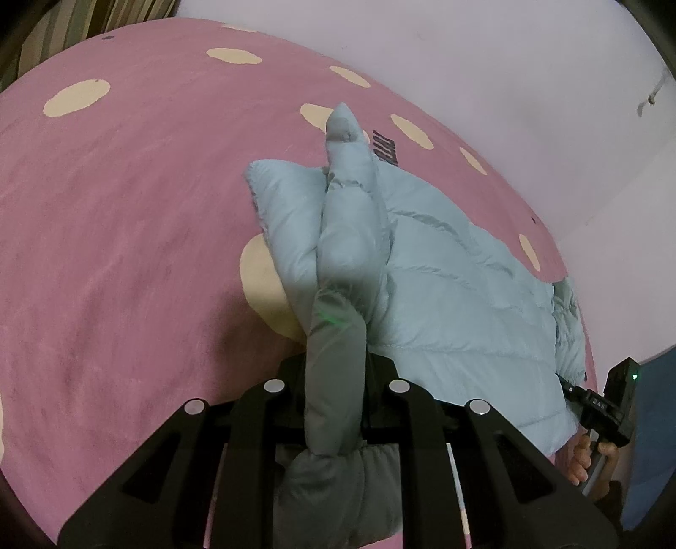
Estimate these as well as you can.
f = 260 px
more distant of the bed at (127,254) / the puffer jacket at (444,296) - The puffer jacket.
